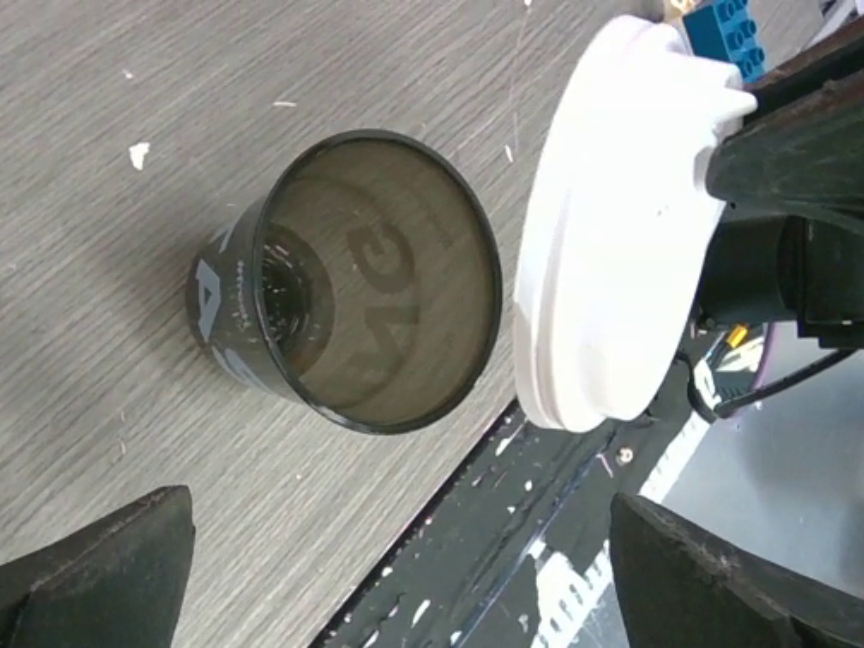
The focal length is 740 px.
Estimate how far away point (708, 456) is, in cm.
48.7
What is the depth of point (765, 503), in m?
0.535
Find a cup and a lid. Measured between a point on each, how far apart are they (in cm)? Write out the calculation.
Cup: at (343, 290), depth ~ 30.1 cm
Lid: at (621, 222), depth ~ 14.3 cm
Gap in the image plane ~ 6.9 cm
Depth gap = 30.1 - 14.3 = 15.8 cm
Total distance = sqrt(gap in the image plane**2 + depth gap**2) = sqrt(6.9**2 + 15.8**2) = 17.2 cm
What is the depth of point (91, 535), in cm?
11.4
